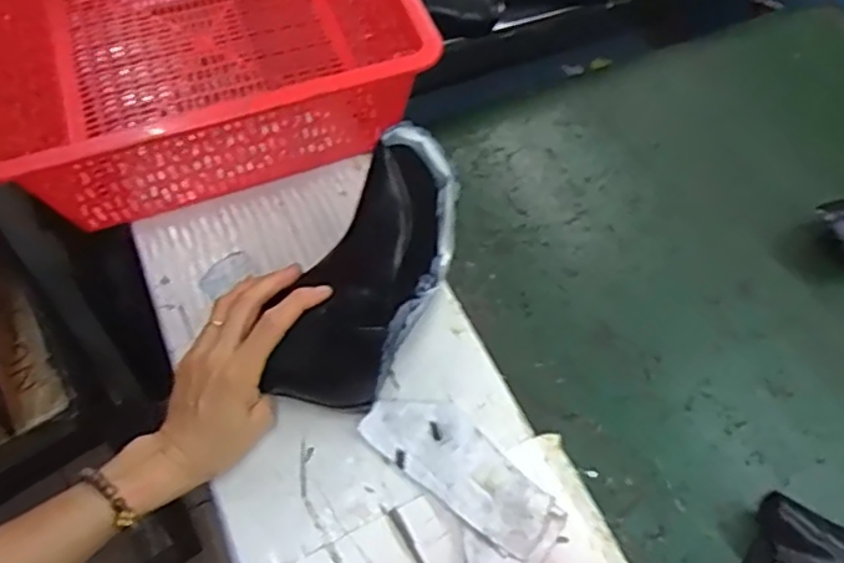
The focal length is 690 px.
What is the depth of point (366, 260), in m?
0.51
